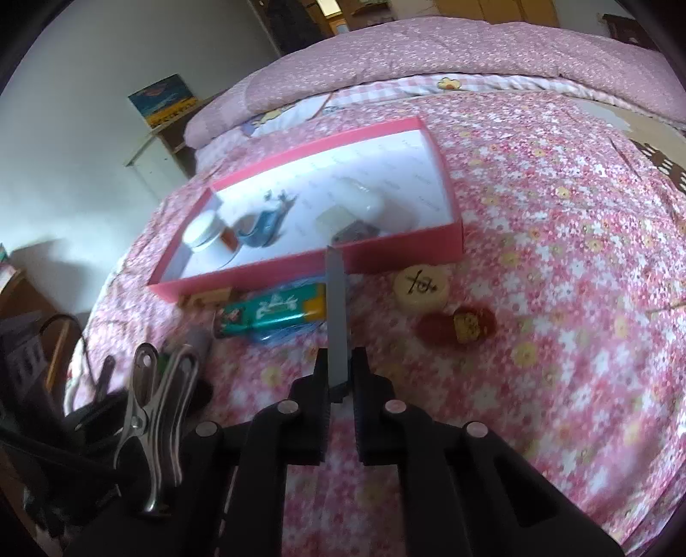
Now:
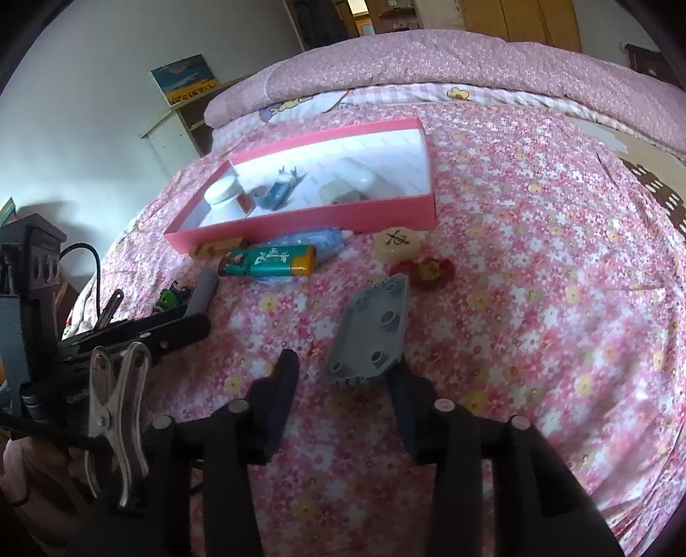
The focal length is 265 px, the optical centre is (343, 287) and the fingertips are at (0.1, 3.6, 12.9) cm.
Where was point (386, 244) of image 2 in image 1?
[408, 293]
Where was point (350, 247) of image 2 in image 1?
[361, 294]
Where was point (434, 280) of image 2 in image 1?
[473, 340]
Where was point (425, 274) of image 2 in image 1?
[462, 332]
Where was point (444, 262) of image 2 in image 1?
[483, 313]
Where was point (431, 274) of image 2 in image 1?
[469, 333]
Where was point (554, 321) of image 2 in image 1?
[605, 366]
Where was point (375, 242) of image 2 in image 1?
[393, 286]
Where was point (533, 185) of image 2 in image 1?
[559, 188]
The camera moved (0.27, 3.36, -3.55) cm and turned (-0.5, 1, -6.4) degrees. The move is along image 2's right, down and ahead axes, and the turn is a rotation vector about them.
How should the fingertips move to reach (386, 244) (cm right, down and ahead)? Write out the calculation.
In image 1: (408, 293)
Lens distortion: small
With the camera's turn undone = (408, 293) rotated by (0.5, -1, 6.4) degrees = (402, 298)
Disparity in y = 298 − 244 = 54 px
Pixels from centre = 298 − 287 = 11 px
Depth = (focal length × move down − pixels from centre × move ahead) / disparity = (265 × 3.36 − 11 × (-3.55)) / 54 = (890.4 − (-39.05)) / 54 = 929.45 / 54 = 17.2 cm
Right of the camera = (x − centre x) × depth / focal length = (386 − 343) × 17.2 / 265 = 2.8 cm
Down from the camera = (y − centre y) × depth / focal length = (244 − 287) × 17.2 / 265 = -2.8 cm
Offset = (right, down, depth) − fingertips = (2.8, -2.8, 17.2) − (0.1, 3.6, 12.9) = (2.7, -6.4, 4.3) cm
Between the fingers? no
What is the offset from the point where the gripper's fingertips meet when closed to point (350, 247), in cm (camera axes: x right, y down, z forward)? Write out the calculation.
In image 1: (361, 294)
Lens distortion: small
With the camera's turn undone = (361, 294) rotated by (0.5, -1, 6.4) degrees = (356, 293)
Disparity in y = 293 − 247 = 46 px
Pixels from centre = 293 − 287 = 6 px
Depth = (focal length × move down − pixels from centre × move ahead) / disparity = (265 × 3.36 − 6 × (-3.55)) / 46 = (890.4 − (-21.3)) / 46 = 911.7 / 46 = 19.8 cm
Right of the camera = (x − centre x) × depth / focal length = (350 − 343) × 19.8 / 265 = 0.5 cm
Down from the camera = (y − centre y) × depth / focal length = (247 − 287) × 19.8 / 265 = -3.0 cm
Offset = (right, down, depth) − fingertips = (0.5, -3.0, 19.8) − (0.1, 3.6, 12.9) = (0.4, -6.6, 6.9) cm
Between the fingers? no
